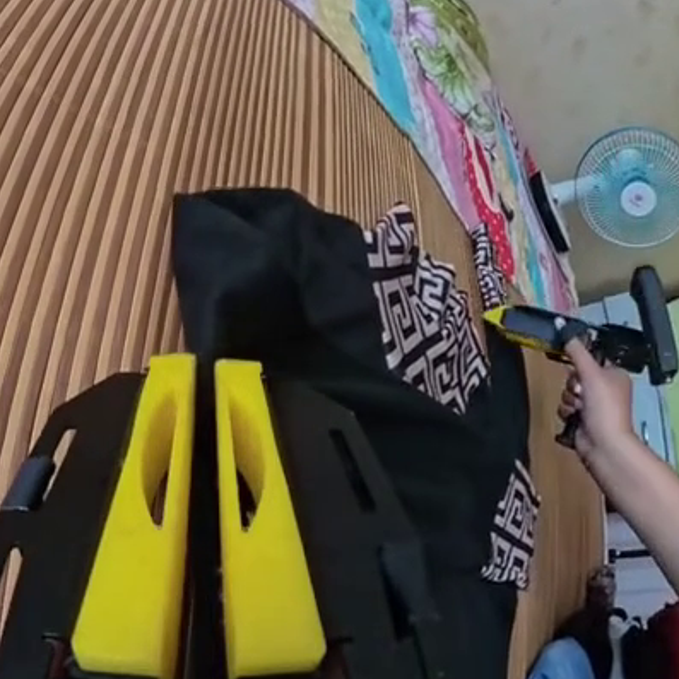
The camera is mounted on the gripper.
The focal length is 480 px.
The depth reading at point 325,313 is 275 millimeters.
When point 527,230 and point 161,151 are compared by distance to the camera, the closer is point 161,151.
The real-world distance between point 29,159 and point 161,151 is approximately 67 millimeters.
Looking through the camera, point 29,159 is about 150 millimeters away.
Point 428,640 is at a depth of 65 millimeters.
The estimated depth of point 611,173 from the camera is 1316 millimeters.
